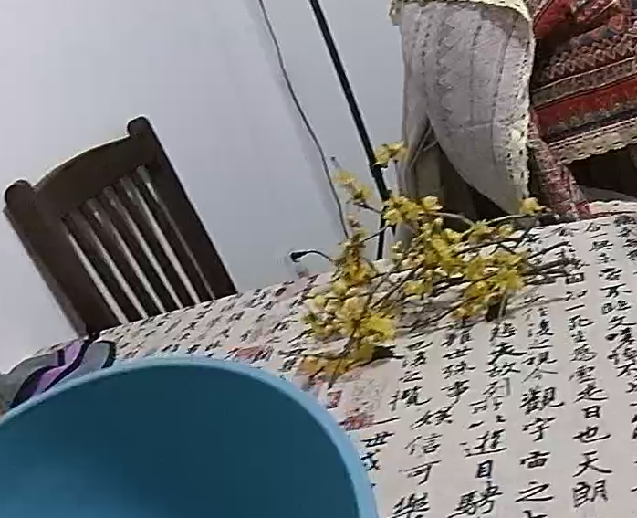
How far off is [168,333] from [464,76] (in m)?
0.626

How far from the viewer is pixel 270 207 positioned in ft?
6.101

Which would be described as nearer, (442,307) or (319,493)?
(319,493)

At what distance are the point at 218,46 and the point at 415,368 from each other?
1496 mm

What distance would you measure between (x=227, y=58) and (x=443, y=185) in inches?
32.58

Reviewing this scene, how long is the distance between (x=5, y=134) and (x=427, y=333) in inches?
32.24

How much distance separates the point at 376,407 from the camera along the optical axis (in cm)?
49.2

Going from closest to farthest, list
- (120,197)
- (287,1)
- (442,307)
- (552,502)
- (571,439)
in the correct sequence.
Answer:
(552,502), (571,439), (442,307), (120,197), (287,1)

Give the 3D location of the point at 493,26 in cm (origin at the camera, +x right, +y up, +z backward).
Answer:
(27.1, 38.9, -103.5)

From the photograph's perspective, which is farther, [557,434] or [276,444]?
[557,434]

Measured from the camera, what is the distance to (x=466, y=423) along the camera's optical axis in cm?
43.5

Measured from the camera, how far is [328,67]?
187.4 cm

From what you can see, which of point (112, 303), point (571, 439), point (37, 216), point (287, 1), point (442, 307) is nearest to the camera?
point (571, 439)

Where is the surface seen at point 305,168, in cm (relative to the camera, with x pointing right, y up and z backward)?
(-4.3, 28.8, -214.5)

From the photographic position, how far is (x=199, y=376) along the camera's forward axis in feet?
0.579

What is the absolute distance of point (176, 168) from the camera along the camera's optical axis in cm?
149.0

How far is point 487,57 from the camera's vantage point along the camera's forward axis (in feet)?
3.395

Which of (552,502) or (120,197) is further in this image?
(120,197)

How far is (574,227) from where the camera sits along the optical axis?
68.4 centimetres

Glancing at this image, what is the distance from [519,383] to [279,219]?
147.8 cm

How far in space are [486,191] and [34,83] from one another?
31.96 inches

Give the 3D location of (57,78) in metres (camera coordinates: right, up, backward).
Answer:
(-0.482, 0.359, -1.185)

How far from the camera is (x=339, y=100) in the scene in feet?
6.249
